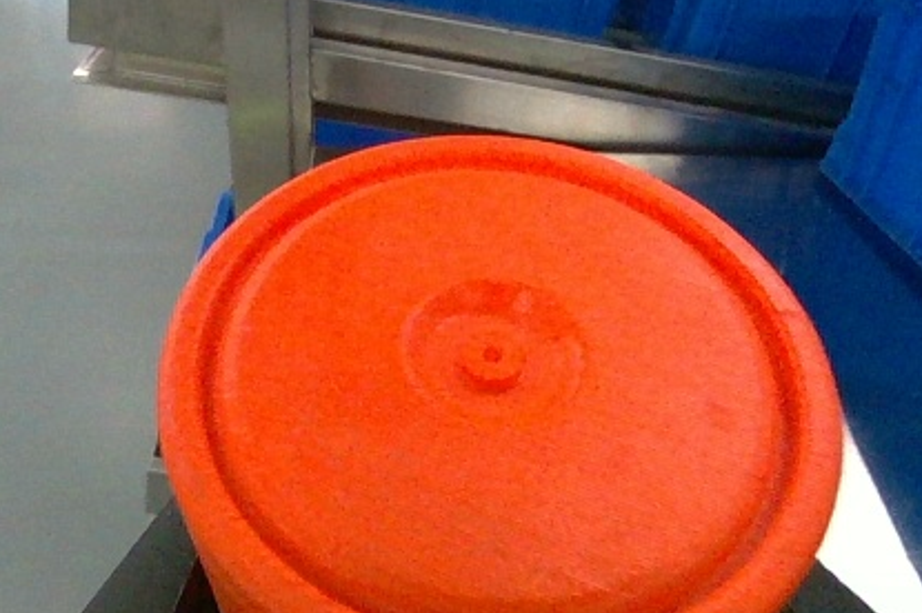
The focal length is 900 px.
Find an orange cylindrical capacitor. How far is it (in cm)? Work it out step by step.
Location: (498, 403)
Edges: (167, 467), (840, 467)
Apparent span = 840 - 167 = 673 px
Actual span ~ 4.7 cm
Depth = focal length * actual span / apparent span = 900 * 4.7 / 673 = 6.3 cm
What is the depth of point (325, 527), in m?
0.060
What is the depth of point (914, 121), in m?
0.573
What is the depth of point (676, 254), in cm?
6.9
